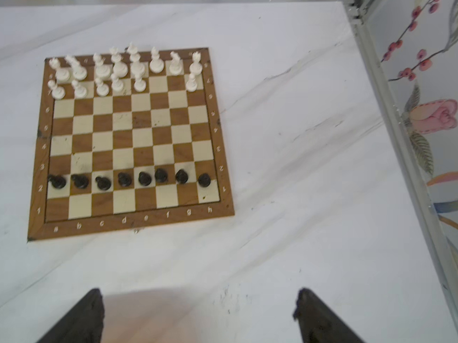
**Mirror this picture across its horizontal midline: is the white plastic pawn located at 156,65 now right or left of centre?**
Left

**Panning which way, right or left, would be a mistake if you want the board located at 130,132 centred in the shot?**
Right

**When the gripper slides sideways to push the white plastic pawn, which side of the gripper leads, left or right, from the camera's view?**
Left

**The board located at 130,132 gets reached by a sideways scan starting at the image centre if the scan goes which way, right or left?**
Left

